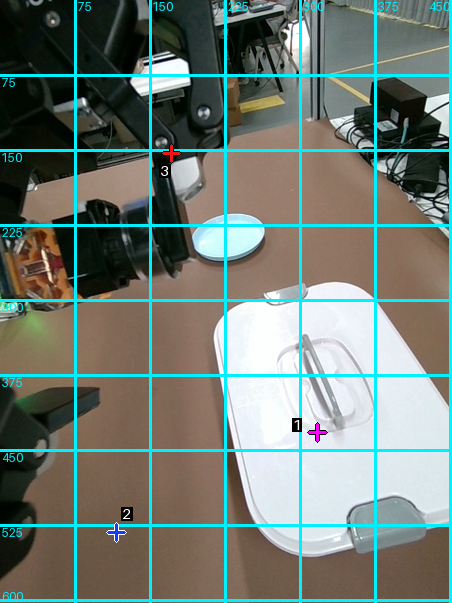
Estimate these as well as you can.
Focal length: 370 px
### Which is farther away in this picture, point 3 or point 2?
It's point 2.

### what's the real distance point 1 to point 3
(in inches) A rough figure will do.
About 14 inches, straight-line.

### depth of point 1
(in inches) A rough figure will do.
16 inches.

